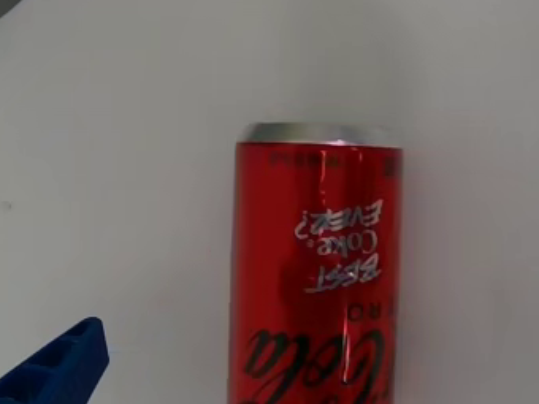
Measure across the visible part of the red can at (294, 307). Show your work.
Real size ≈ 4.8 cm
Edge pixels: (232, 305), (395, 311)
Size in the image = √((395 − 232)² + (311 − 305)²) = 163 px
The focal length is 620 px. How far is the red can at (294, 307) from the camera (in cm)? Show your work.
Depth = focal length × real size / size in the image = 620 × 4.8 / 163 = 18.3 cm
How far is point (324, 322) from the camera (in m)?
0.17
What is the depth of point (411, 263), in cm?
21.4
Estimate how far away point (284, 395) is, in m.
0.17
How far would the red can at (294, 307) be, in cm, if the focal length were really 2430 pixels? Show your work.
Depth = focal length × real size / size in the image = 2430 × 4.8 / 163 = 71.6 cm
